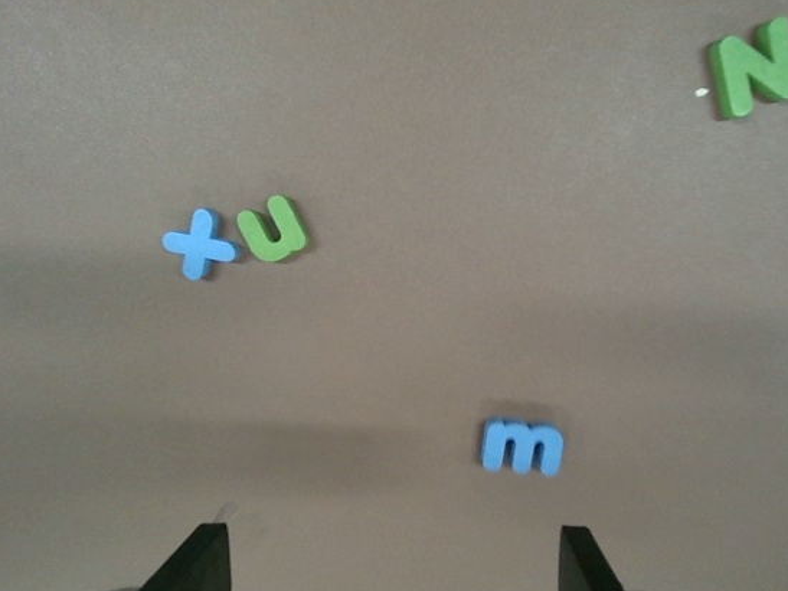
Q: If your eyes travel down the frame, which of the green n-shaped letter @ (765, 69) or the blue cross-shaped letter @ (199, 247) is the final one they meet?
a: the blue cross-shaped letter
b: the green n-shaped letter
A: a
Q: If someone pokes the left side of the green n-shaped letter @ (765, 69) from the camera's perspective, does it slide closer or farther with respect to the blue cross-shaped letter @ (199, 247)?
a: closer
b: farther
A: b
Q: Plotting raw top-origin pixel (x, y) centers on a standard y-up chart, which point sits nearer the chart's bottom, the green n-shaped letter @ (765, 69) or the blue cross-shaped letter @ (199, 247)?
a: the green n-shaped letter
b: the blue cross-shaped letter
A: a
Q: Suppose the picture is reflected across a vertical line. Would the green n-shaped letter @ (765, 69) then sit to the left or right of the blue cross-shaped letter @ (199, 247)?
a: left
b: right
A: a
